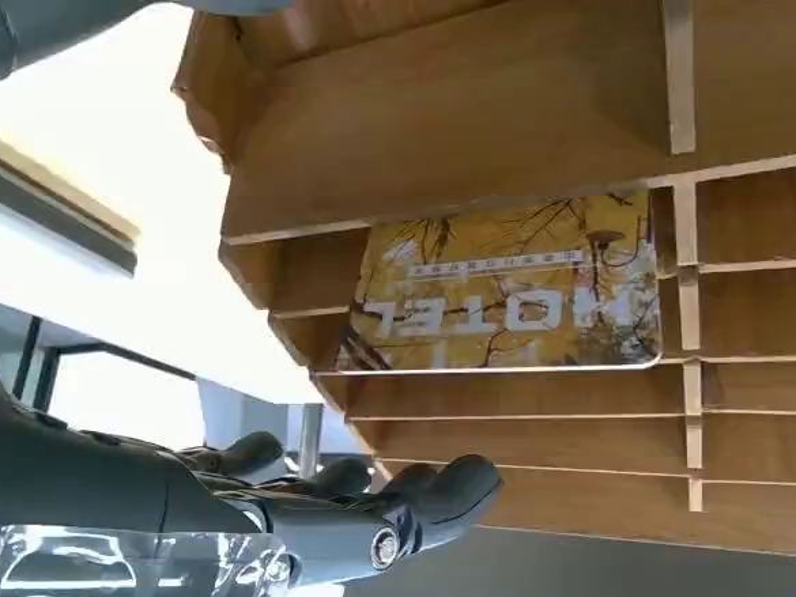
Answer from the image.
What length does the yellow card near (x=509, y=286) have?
51 millimetres.
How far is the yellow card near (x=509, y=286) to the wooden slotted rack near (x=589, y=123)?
34 millimetres.
